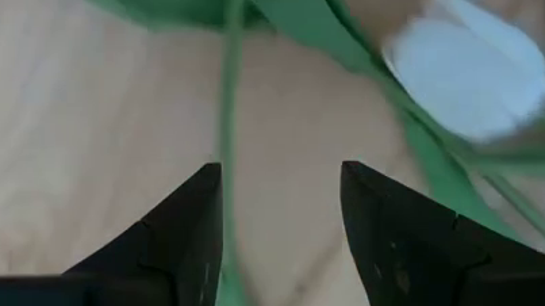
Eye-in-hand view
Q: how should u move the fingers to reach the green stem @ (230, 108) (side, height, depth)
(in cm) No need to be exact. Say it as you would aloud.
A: One centimetre left / zero centimetres up / four centimetres forward
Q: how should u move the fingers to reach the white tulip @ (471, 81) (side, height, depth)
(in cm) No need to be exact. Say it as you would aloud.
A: Five centimetres right / two centimetres up / two centimetres forward
